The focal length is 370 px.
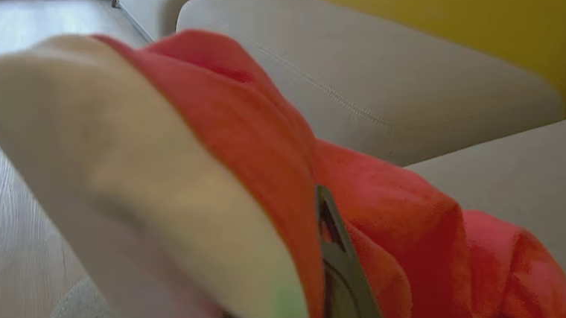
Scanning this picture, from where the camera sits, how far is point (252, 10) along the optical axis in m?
1.022

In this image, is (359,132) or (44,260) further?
(44,260)

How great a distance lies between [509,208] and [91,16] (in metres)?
2.655

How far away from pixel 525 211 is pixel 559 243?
4.3cm

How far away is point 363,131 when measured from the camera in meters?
0.551

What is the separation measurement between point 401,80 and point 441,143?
126 mm

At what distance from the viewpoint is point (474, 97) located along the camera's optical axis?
59.6cm

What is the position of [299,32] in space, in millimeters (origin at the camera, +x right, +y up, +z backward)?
(39, 295, -842)

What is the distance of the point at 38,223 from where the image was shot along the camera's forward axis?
0.789 meters

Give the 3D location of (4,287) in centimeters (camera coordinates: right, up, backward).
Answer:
(-48.3, -22.3, -66.0)

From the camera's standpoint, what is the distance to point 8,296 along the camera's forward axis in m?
0.646

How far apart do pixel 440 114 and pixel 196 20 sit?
0.840 metres

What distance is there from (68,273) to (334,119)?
552 millimetres

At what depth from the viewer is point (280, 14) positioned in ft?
3.265

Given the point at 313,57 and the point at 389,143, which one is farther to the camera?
the point at 313,57

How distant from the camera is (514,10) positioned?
84.6cm

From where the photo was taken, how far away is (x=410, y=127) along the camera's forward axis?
1.756 ft

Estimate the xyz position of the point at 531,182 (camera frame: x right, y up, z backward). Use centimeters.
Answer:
(28.0, -2.7, -40.3)

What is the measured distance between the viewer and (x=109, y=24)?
218.3cm

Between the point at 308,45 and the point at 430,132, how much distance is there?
343 mm
